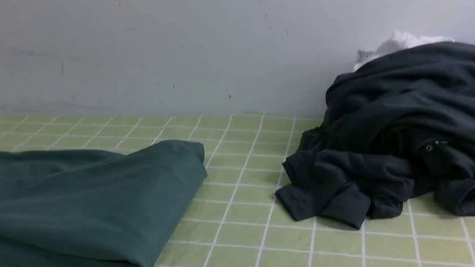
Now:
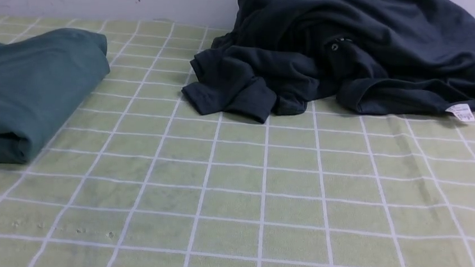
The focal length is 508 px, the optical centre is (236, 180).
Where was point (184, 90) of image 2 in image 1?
[278, 193]
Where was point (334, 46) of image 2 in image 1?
[429, 147]
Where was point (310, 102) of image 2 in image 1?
[406, 202]
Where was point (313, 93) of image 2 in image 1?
[409, 193]
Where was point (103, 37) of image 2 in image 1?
[200, 145]
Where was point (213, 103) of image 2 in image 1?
[307, 209]
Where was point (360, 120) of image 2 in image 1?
[462, 223]
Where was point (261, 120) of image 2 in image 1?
[357, 226]
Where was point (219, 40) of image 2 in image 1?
[308, 135]
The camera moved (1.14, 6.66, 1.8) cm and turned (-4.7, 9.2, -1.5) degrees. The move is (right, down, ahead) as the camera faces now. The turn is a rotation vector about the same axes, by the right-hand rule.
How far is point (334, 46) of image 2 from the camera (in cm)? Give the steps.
In image 1: (429, 147)
Lens distortion: small
With the camera's turn undone = (429, 147) rotated by (4.7, -9.2, 1.5) degrees = (343, 111)
Disparity in y = 111 - 46 = 65 px
Pixels from centre = 111 - 180 = -69 px
Depth = (focal length · move down - pixels from centre · move ahead) / disparity = (508 · 6.66 - (-69) · 1.8) / 65 = (3383.28 - (-124.2)) / 65 = 3507.48 / 65 = 54.0 cm
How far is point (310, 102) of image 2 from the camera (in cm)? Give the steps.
In image 1: (406, 202)
Lens distortion: small
With the camera's turn undone = (406, 202) rotated by (4.7, -9.2, 1.5) degrees = (319, 163)
Disparity in y = 163 - 102 = 61 px
Pixels from centre = 163 - 180 = -17 px
Depth = (focal length · move down - pixels from centre · move ahead) / disparity = (508 · 6.66 - (-17) · 1.8) / 61 = (3383.28 - (-30.6)) / 61 = 3413.88 / 61 = 56.0 cm
